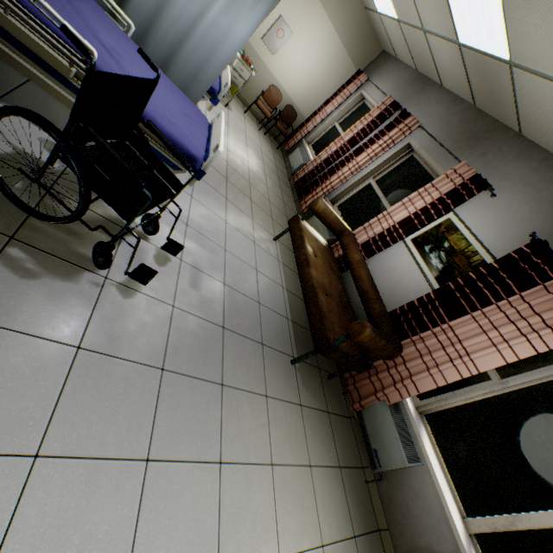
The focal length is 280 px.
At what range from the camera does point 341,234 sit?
13.9 feet

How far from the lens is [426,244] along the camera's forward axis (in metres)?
3.68

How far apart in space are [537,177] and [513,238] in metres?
0.82

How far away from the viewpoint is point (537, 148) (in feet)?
10.8

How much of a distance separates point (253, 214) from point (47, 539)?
3694mm

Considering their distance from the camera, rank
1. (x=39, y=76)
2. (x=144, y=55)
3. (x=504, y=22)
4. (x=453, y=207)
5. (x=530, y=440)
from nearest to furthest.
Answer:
(x=144, y=55), (x=39, y=76), (x=530, y=440), (x=504, y=22), (x=453, y=207)

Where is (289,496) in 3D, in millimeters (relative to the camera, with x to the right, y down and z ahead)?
(94, 1643, 2066)

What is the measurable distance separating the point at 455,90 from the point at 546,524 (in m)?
5.44

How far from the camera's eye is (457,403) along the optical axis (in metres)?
2.86

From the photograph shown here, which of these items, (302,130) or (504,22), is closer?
(504,22)

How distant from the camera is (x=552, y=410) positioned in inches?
94.9

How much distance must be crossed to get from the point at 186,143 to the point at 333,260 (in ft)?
8.74

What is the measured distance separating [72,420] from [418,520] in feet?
9.87

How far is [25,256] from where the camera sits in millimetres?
1521

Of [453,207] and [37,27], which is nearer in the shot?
[37,27]

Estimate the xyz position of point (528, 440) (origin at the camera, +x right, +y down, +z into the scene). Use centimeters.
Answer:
(221, 144, 243)

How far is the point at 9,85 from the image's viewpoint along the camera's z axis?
2.00 m

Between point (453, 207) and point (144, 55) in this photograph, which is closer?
point (144, 55)

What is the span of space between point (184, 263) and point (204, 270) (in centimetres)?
22

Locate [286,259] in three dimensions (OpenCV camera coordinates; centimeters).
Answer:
(15, -26, 426)

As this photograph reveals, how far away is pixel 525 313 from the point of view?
2.59 metres

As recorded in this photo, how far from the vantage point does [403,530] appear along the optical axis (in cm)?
257

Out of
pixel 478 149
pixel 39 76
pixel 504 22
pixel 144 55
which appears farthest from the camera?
pixel 478 149
